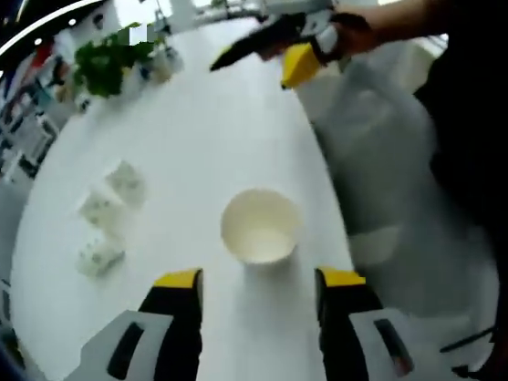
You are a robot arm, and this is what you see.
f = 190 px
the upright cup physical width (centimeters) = 6.8
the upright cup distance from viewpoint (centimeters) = 16.0
